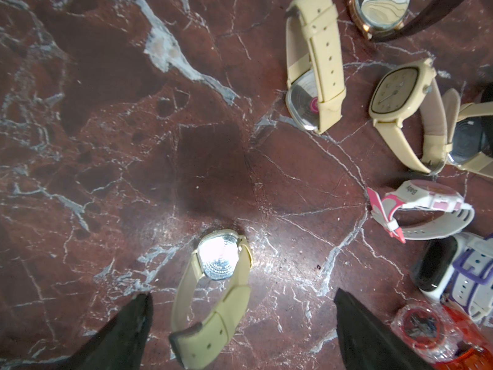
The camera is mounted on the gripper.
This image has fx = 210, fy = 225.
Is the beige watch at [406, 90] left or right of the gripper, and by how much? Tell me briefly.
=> 0.102 metres to the right, more or less.
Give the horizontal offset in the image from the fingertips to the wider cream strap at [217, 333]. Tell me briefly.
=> Maybe 0.011 metres to the left.
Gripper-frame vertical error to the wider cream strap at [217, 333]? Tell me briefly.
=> 0.004 metres down in the tool frame.
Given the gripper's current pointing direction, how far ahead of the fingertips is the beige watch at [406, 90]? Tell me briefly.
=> 0.077 metres more.
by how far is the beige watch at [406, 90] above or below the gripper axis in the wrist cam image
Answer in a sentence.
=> Offset is 0.079 metres up.
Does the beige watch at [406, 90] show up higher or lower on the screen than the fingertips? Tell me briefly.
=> The beige watch at [406, 90] is higher in the 2D image.
